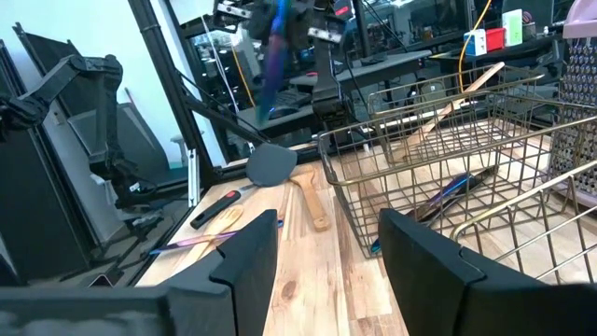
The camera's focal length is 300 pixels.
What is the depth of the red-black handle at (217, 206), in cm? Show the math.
True size: about 11.3 cm
Edge pixels: (191, 226), (238, 192)
Size in pixels = sqrt((238 - 191)^2 + (226 - 192)^2) = 58 px
Distance from the camera = focal length * true size / size in pixels = 300 * 11.3 / 58 = 58.4 cm
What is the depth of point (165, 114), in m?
3.29
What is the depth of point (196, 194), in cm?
73.2
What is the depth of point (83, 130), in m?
2.00
